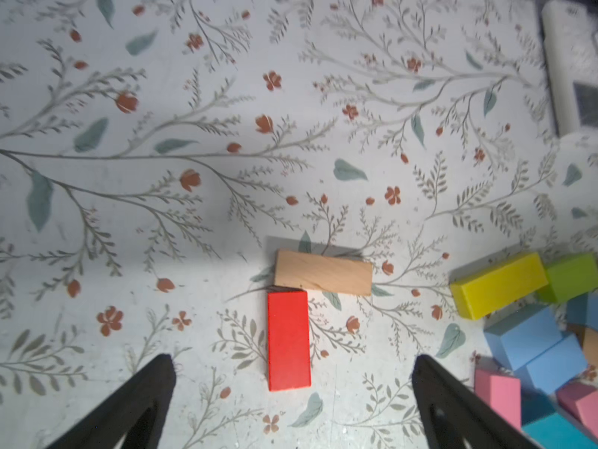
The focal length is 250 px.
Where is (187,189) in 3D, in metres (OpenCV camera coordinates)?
(-0.085, -0.025, 0.190)

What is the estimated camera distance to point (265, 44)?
22.3cm

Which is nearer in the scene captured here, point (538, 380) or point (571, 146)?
point (538, 380)

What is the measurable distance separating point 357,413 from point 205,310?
134 millimetres

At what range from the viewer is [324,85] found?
0.230m

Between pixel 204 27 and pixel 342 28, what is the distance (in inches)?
5.04

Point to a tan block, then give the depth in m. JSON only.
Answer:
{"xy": [323, 277], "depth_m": 0.188}

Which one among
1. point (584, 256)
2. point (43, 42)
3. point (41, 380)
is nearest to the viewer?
point (41, 380)

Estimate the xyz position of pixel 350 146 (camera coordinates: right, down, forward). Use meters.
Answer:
(0.046, -0.065, 0.226)

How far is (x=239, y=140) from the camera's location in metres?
0.205

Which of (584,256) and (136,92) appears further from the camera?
(584,256)

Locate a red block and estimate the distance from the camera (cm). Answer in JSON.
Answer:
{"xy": [289, 339], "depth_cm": 17.5}

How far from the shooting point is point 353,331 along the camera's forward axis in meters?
0.201

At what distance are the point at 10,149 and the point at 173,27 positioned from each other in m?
0.147

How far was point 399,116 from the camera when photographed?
24.3cm

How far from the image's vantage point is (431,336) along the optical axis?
215 mm

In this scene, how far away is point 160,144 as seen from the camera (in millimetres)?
190

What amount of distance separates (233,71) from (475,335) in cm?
29.9

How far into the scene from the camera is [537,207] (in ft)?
0.861
